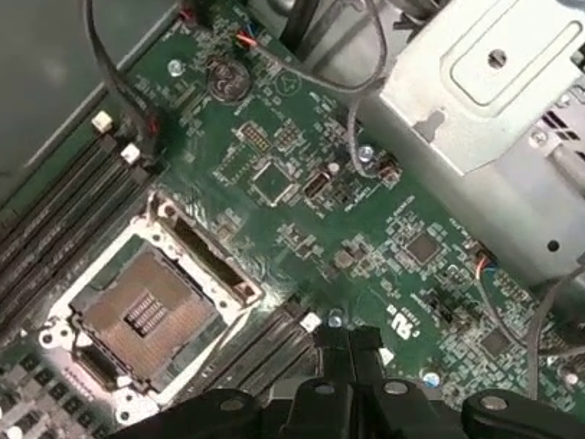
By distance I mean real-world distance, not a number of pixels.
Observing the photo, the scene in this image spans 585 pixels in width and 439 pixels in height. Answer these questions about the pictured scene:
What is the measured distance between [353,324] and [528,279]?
91 millimetres

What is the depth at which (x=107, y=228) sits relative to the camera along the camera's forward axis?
0.29 m

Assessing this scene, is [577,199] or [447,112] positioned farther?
[577,199]

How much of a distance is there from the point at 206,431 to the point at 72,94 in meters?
0.21

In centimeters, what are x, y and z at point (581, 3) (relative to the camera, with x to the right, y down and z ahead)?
(9.6, -7.2, 17.8)

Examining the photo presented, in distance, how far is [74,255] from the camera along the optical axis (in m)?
0.29

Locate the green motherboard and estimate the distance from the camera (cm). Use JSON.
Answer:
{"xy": [339, 215], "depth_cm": 27.7}

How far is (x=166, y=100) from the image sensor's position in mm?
280

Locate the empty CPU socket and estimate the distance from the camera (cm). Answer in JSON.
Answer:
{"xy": [147, 318], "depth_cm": 29.4}

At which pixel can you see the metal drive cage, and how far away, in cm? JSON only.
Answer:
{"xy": [541, 69], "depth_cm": 18.1}

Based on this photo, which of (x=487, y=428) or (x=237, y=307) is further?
(x=237, y=307)

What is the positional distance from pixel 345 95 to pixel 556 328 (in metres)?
0.15

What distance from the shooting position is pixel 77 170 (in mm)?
286

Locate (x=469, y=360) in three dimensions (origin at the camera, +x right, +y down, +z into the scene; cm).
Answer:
(8.7, 6.9, 27.9)

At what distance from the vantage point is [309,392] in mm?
110

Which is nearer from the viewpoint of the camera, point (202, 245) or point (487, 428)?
point (487, 428)

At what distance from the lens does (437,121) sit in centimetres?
18.7

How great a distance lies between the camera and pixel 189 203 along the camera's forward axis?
28.5cm

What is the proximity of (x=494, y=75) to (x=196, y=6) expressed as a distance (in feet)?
0.47

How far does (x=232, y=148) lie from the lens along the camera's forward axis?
0.28 metres
